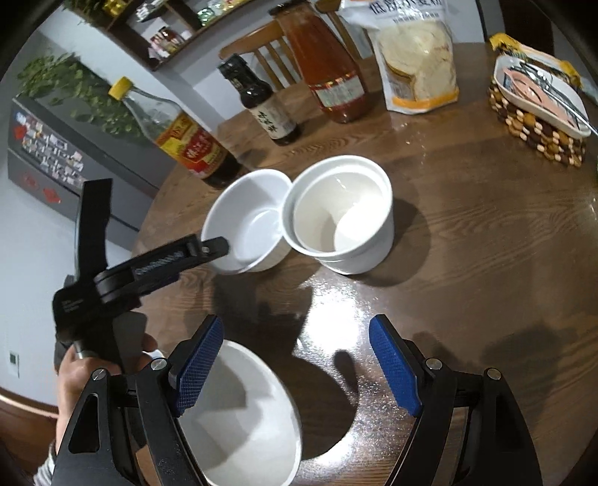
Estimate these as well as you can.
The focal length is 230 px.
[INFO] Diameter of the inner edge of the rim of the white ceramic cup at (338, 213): 0.080 m
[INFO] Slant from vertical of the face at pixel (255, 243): 81°
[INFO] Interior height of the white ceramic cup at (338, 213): 0.057 m
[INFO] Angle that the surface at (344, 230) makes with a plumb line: 86°
